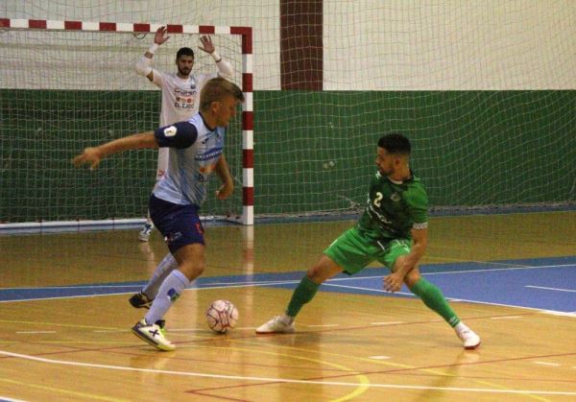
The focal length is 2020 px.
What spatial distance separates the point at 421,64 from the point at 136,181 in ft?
22.1

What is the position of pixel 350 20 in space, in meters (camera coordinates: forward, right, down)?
(33.91, 1.05, -3.02)

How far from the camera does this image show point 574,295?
18.1 metres

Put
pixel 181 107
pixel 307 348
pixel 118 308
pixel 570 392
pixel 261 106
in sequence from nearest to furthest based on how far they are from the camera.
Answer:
1. pixel 570 392
2. pixel 307 348
3. pixel 118 308
4. pixel 181 107
5. pixel 261 106

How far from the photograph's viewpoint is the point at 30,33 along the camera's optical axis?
94.7ft

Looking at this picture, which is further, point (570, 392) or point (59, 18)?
point (59, 18)

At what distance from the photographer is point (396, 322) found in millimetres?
15537

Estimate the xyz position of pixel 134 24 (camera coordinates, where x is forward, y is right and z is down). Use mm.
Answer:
(28208, -2135, -2463)

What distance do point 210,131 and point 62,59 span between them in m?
15.7

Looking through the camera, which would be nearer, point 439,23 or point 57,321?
point 57,321

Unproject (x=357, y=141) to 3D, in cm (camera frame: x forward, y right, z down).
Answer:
(3368, 116, -99)

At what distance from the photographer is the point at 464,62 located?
3533 centimetres

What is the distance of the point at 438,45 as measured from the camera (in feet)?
115

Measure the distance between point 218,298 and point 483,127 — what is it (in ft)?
60.1

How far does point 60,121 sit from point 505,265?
31.0 ft

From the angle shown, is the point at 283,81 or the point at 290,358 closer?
the point at 290,358

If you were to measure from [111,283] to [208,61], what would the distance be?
12296 mm

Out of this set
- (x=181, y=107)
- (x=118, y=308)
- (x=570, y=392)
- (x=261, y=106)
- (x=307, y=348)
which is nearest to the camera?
(x=570, y=392)

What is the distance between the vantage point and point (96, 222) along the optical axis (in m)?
29.9

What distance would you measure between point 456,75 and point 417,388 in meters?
24.3

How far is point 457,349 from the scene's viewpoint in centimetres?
1356

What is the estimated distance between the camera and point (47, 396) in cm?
1074

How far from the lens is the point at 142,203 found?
3043 centimetres
